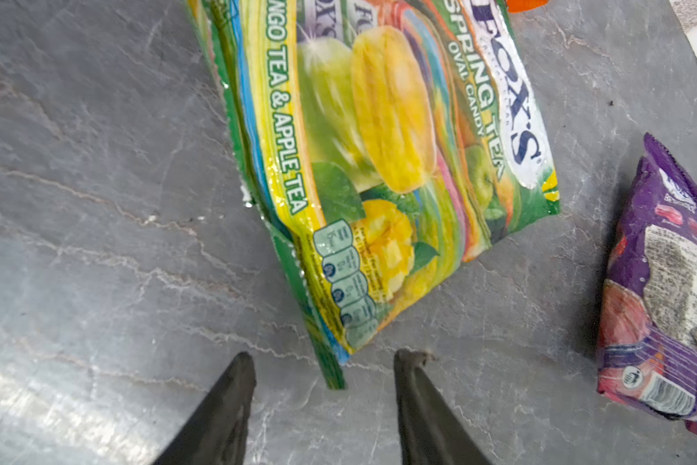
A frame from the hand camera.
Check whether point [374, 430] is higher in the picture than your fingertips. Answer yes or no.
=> No.
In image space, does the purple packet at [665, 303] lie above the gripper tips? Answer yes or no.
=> Yes.
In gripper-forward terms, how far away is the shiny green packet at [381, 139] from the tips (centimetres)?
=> 3.4 centimetres ahead.
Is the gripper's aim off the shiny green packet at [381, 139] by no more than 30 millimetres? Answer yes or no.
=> No.
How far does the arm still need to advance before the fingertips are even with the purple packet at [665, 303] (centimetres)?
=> 6.8 centimetres.
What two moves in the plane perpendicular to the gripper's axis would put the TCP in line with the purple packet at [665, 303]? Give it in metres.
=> It's 0.200 metres right and 0.037 metres down in the gripper's frame.
